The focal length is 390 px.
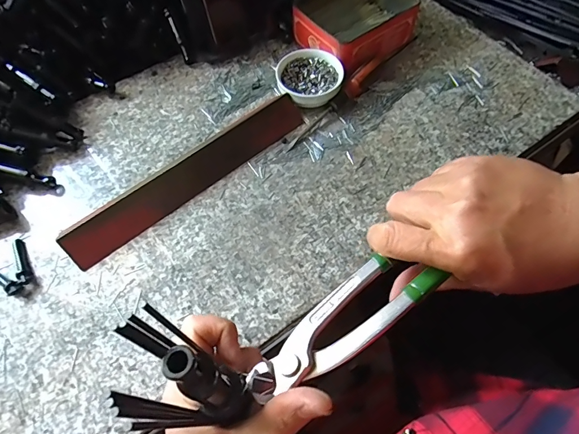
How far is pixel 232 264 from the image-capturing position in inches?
13.75

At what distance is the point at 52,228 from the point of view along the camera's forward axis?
1.245 ft

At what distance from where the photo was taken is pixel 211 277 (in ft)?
1.128

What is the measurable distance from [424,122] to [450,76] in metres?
0.077

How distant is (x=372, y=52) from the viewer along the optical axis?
43.9 centimetres

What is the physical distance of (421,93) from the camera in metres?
0.444

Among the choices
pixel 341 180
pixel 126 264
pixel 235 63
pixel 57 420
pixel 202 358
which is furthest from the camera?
pixel 235 63

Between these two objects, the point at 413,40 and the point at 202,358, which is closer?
the point at 202,358

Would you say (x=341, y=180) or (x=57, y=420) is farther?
(x=341, y=180)

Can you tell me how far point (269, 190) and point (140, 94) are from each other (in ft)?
0.682

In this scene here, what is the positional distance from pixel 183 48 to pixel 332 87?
0.193 metres

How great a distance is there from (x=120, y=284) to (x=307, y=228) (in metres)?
0.174

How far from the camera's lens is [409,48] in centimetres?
48.2

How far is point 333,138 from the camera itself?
414mm

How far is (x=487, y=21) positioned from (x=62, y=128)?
1.806 feet

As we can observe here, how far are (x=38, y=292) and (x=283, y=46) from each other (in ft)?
1.252

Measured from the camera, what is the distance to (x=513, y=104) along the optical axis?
0.430 m

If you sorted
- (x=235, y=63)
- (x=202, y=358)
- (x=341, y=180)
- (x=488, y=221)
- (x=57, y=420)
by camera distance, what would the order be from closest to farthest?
(x=202, y=358)
(x=488, y=221)
(x=57, y=420)
(x=341, y=180)
(x=235, y=63)

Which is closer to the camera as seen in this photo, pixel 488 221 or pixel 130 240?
pixel 488 221

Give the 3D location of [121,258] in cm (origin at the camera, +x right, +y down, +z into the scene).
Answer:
(-15.4, 3.8, 35.6)

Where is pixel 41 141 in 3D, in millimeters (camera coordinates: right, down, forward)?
(-258, -78, 405)

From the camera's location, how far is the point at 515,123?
0.417m

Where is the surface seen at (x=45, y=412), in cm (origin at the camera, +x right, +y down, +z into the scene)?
(-18.5, 14.9, 29.7)
